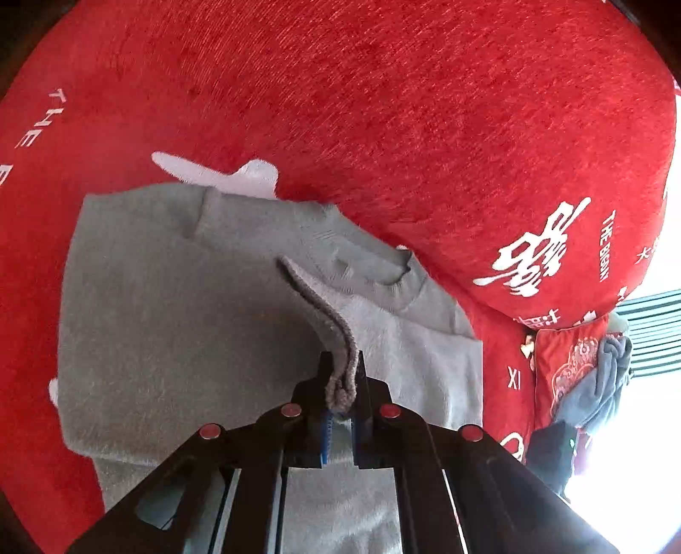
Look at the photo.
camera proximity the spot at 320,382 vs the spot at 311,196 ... the spot at 320,382
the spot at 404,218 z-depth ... 244 mm
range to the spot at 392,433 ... 76 mm
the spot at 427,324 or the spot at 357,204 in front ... the spot at 357,204
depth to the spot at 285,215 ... 206 mm
